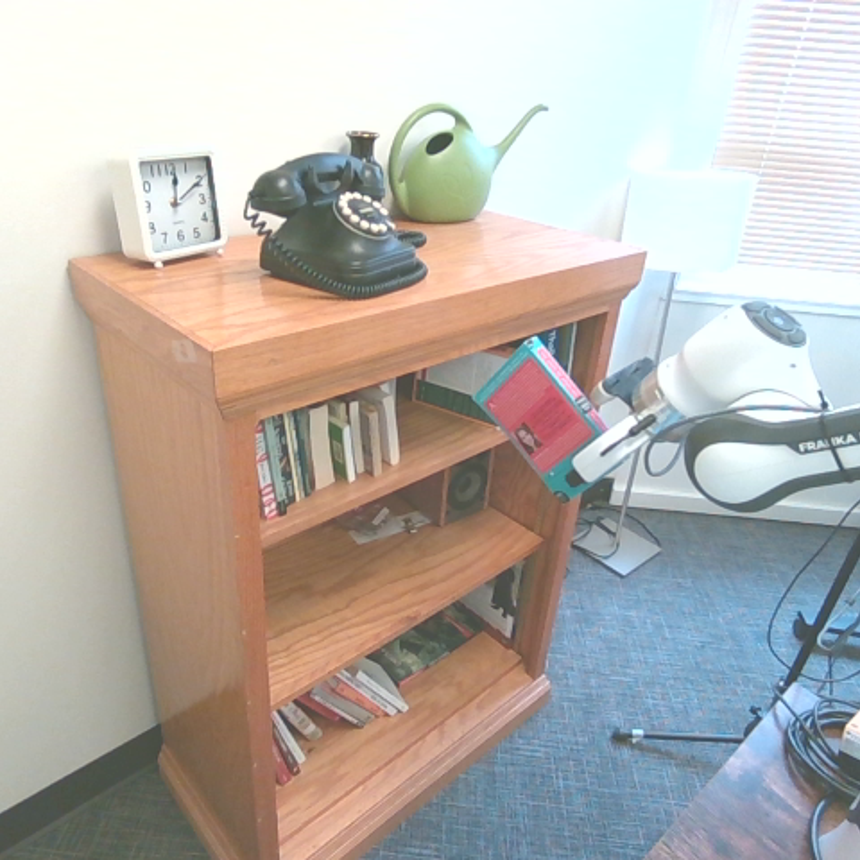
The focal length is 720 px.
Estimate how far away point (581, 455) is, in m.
0.840
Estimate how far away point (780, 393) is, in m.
0.729
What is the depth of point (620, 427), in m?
0.818
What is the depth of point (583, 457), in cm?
83.8
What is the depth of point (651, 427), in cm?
82.1
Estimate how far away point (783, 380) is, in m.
0.720
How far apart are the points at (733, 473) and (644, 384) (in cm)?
18.1
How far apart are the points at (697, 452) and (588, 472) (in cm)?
15.6
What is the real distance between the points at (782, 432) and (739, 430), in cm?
3.7
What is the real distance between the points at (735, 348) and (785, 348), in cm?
4.4
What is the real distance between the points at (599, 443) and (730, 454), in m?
0.164
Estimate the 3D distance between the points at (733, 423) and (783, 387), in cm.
9.2
